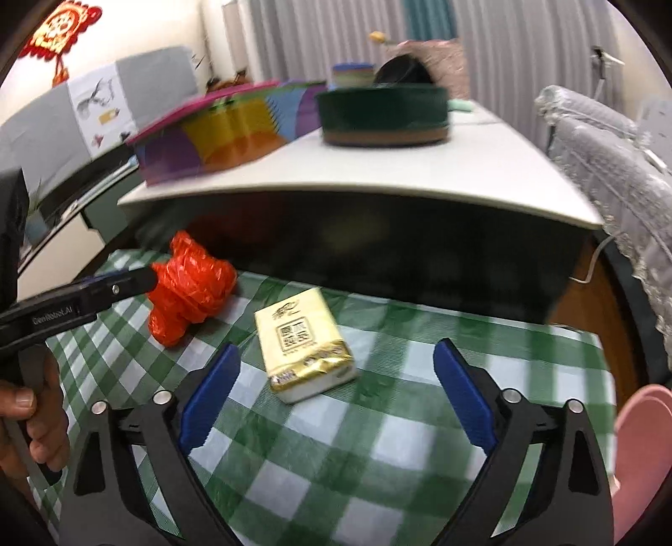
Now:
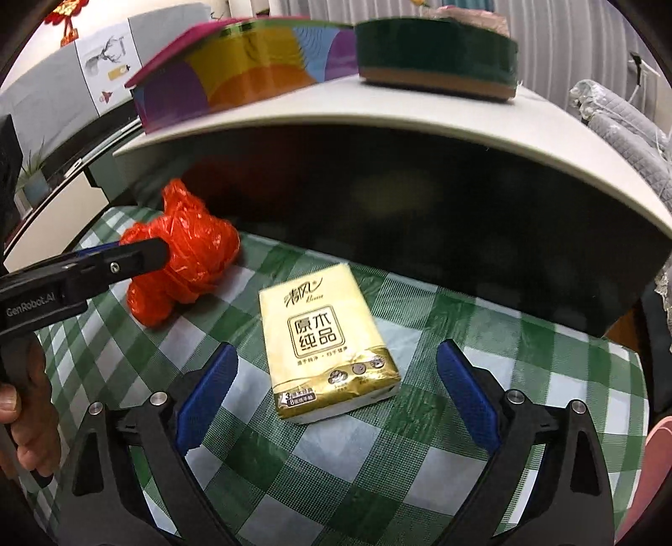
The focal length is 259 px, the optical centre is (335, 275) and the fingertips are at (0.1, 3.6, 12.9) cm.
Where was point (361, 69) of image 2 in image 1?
[324, 132]
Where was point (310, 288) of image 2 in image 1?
[291, 306]
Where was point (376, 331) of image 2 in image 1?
[337, 331]
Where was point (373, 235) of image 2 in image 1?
[340, 265]
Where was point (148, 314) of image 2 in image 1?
[167, 333]
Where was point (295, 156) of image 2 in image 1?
[273, 212]
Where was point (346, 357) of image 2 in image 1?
[316, 348]
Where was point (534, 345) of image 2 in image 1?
[472, 334]
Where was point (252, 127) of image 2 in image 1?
[239, 193]
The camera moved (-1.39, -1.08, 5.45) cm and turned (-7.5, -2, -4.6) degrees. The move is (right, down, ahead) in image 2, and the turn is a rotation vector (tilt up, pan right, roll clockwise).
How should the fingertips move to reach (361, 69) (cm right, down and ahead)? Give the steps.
In image 1: (324, 132)
Lens distortion: too large to triangulate
Depth by eye ≈ 16.3 cm
Right of the camera ≈ 2.1 cm
Down from the camera ≈ -17.1 cm
From the fingertips = (right, down, depth) − fingertips = (2.1, -17.1, 16.3) − (0.1, 3.6, 12.9) = (2.0, -20.7, 3.4) cm
Would the fingertips close on that exact spot? no
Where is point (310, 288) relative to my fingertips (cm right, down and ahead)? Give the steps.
In image 1: (291, 306)
Lens distortion: small
Corrected for the turn = (291, 306) rotated by (7.5, 2, 4.6) degrees = (300, 269)
Disparity in y = 269 − 288 = -19 px
Pixels from centre = 269 − 275 = -6 px
Depth = (focal length × move down − pixels from centre × move ahead) / disparity = (259 × (-1.08) − (-6) × 5.45) / (-19) = (-279.72 − (-32.7)) / (-19) = -247.02 / (-19) = 13.0 cm
Right of the camera = (x − centre x) × depth / focal length = (310 − 335) × 13.0 / 259 = -1.3 cm
Down from the camera = (y − centre y) × depth / focal length = (288 − 275) × 13.0 / 259 = 0.7 cm
From the fingertips = (right, down, depth) − fingertips = (-1.3, 0.7, 13.0) − (0.1, 3.6, 12.9) = (-1.4, -2.9, 0.1) cm
Would the fingertips close on that exact spot? no
